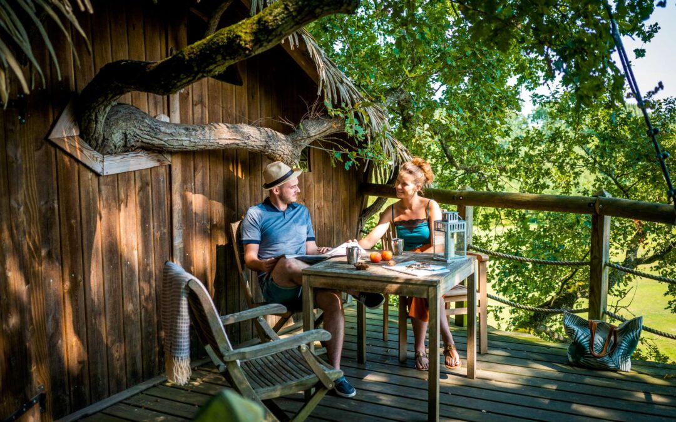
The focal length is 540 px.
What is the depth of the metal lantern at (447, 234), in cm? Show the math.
Edge pixels: (448, 211), (448, 262)
Actual size ≈ 34.4 cm
Apparent size = 262 − 211 = 51 px
Depth = focal length × actual size ÷ apparent size = 540 × 34.4 ÷ 51 = 364.2 cm
